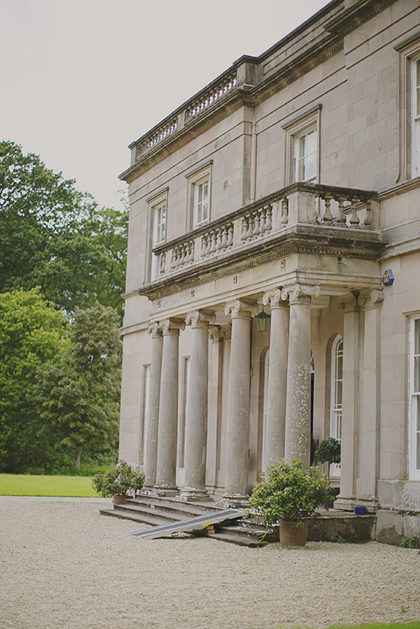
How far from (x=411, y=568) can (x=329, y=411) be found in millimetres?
5366

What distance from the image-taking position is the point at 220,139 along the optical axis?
61.9 feet

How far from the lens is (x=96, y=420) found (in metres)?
36.2

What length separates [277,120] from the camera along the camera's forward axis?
16861 mm

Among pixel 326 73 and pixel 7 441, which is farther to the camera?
pixel 7 441

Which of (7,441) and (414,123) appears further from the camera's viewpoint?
(7,441)

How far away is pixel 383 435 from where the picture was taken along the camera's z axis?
41.1 ft

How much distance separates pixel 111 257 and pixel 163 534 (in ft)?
107

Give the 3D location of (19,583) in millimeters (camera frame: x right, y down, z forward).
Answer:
(-2119, 2995, 8370)

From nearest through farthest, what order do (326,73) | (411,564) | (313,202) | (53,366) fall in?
1. (411,564)
2. (313,202)
3. (326,73)
4. (53,366)

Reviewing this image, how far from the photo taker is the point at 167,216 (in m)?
21.6

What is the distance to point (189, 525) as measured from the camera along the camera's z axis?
1271 centimetres

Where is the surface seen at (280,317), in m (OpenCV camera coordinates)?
(1.23, 0.05, 13.11)

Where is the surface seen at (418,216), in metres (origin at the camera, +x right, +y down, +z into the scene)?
(3.38, -1.59, 12.30)

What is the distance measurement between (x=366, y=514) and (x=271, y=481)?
2014 millimetres

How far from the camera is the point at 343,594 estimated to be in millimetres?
7828

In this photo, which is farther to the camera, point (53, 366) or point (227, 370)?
point (53, 366)

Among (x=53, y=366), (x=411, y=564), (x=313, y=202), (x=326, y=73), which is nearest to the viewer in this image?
(x=411, y=564)

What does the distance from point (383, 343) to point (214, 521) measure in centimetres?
412

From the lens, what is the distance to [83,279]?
42.8 meters

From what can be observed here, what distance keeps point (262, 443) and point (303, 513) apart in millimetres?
5598

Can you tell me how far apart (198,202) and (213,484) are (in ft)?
24.3

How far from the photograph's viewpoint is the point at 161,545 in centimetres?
1168
